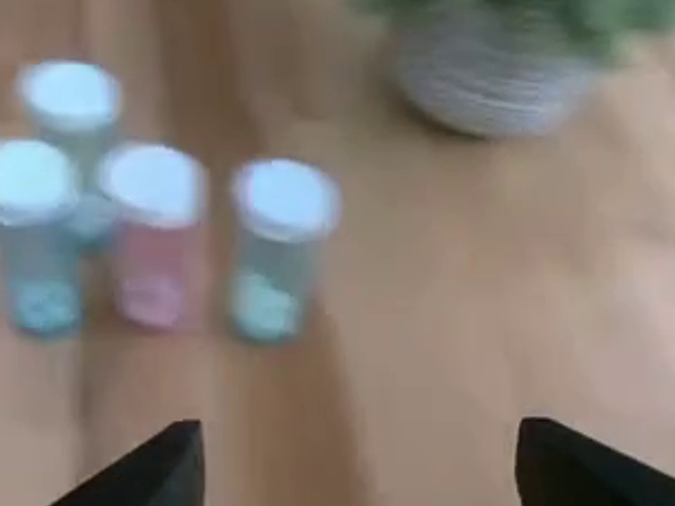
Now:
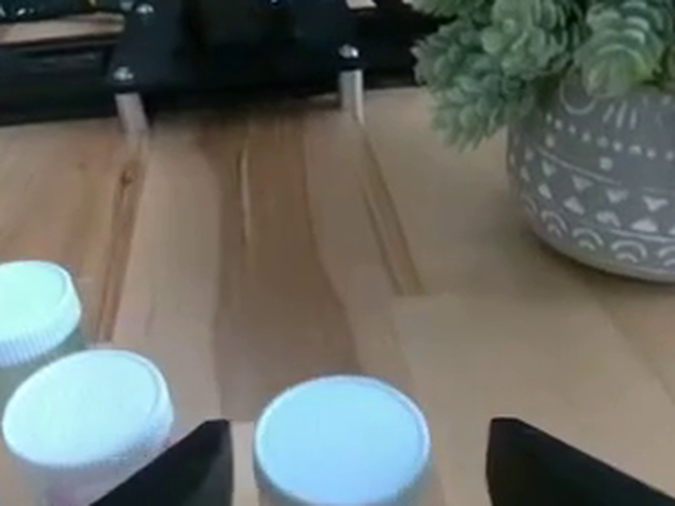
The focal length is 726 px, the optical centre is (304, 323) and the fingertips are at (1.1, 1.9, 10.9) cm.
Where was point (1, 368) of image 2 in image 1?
[64, 133]
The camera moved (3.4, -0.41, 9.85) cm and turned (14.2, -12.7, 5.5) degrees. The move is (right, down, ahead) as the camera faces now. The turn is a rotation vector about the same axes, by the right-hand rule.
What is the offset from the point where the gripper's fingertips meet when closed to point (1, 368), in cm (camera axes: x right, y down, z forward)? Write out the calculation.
Match in image 1: (64, 133)
Lens distortion: small
With the camera's turn undone = (64, 133) rotated by (-14.2, 12.7, -5.5) degrees = (230, 336)
Disparity in x = 230 − 1 = 229 px
Pixels from centre = 230 − 304 = -74 px
Depth = (focal length × move right − pixels from centre × move ahead) / disparity = (726 × 3.4 − (-74) × 9.85) / 229 = (2468.4 − (-728.9)) / 229 = 3197.3 / 229 = 14.0 cm
Right of the camera = (x − centre x) × depth / focal length = (1 − 304) × 14.0 / 726 = -5.8 cm
Down from the camera = (y − centre y) × depth / focal length = (368 − 323) × 14.0 / 726 = 0.9 cm
Offset = (right, down, depth) − fingertips = (-5.8, 0.9, 14.0) − (1.1, 1.9, 10.9) = (-6.9, -1.0, 3.1) cm
Between the fingers? no
